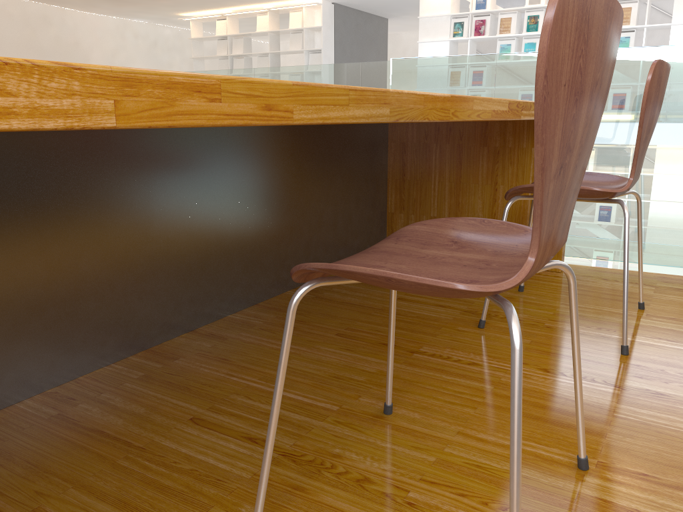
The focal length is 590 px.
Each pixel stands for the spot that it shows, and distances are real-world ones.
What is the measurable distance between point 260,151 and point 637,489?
1.29m

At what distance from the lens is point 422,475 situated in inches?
37.8

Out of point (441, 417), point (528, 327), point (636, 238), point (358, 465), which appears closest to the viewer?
point (358, 465)

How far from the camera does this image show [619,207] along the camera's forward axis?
2.18 meters

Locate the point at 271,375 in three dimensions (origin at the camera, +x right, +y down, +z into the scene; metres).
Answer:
(-0.16, 0.27, 1.33)

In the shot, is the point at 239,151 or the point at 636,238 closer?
the point at 239,151

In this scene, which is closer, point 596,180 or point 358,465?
point 358,465

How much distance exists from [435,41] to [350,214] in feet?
22.5

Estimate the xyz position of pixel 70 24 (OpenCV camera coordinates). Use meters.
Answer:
(-4.62, -3.95, 10.09)

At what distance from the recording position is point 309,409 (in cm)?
117

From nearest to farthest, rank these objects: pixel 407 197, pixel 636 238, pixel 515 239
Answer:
pixel 515 239 < pixel 636 238 < pixel 407 197

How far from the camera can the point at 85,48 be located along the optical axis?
34.1 feet

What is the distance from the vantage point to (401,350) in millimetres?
1472

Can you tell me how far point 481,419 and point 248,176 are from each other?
971mm

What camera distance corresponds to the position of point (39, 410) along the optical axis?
1173mm

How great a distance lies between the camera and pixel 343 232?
2.24m

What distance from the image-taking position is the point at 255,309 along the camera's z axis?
179 cm

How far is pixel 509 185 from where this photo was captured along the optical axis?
2.23 metres

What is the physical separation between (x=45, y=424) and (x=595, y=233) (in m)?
1.93

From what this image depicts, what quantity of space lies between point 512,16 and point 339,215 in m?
6.73

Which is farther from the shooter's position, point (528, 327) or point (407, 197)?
point (407, 197)

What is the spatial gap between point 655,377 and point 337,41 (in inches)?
361

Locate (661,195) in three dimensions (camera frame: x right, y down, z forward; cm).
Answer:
(114, -22, 211)
